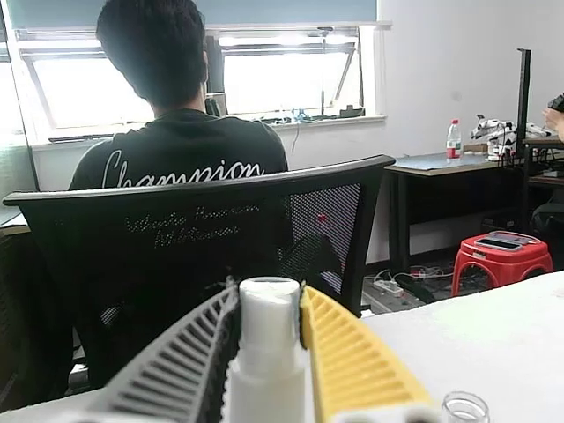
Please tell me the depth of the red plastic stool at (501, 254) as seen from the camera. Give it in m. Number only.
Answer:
1.34
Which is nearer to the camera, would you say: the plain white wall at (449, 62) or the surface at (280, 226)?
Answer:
surface at (280, 226)
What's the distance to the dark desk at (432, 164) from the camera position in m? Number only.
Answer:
1.77
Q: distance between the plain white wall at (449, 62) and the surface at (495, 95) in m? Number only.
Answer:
0.34
